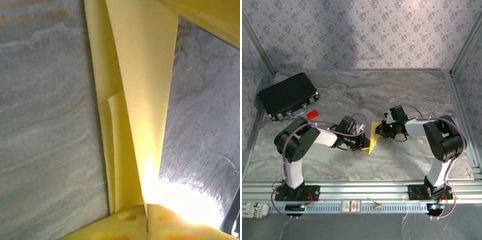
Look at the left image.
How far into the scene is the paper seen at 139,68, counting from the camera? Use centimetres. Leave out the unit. 7.9
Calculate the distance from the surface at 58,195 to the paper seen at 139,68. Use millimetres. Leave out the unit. 44
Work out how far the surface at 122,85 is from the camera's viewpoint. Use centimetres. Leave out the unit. 7.4
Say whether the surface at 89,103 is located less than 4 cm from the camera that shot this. No
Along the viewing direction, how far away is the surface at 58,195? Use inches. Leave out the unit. 2.6
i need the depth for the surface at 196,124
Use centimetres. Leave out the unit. 13.4
